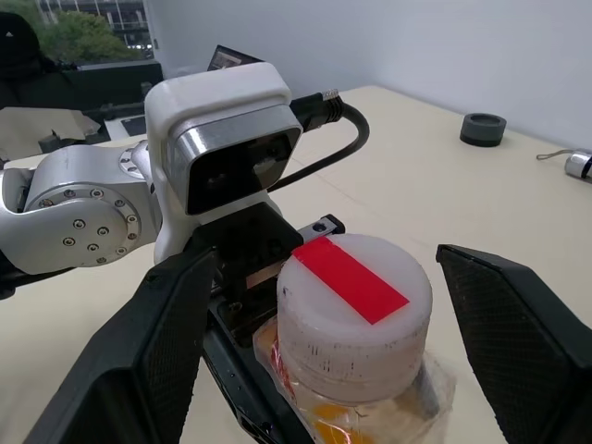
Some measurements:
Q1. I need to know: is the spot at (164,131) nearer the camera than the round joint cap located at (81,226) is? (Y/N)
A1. Y

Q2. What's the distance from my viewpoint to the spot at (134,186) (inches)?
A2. 7.9

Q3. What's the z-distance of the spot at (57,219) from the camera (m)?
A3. 0.189

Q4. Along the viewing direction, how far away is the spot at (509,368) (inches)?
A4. 2.8

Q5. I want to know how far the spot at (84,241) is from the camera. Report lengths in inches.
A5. 8.0

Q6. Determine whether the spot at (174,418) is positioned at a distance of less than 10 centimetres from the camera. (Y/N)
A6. Y

